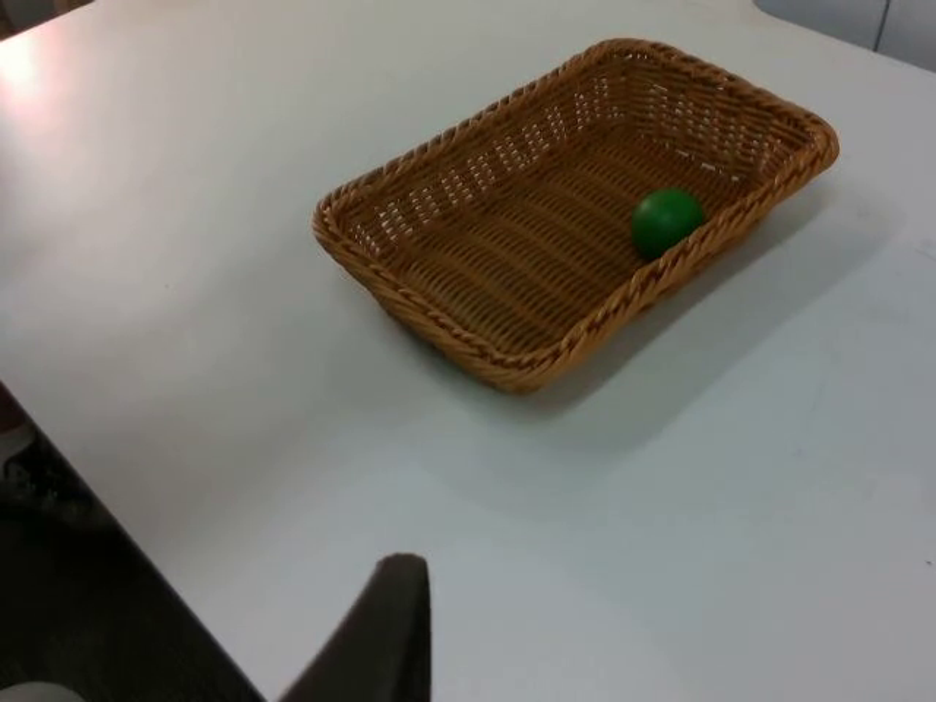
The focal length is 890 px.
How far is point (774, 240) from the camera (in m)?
0.582
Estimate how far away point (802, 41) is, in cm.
74.7
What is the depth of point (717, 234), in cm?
50.4
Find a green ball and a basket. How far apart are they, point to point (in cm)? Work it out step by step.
Green ball: pixel (667, 220), depth ≈ 53.2 cm
Basket: pixel (439, 326), depth ≈ 47.1 cm
Gap across the image ≈ 15.0 cm
Depth gap = 53.2 - 47.1 = 6.1 cm
Distance = √(gap across the image² + depth gap²) = √(15.0² + 6.1²) = 16.2 cm
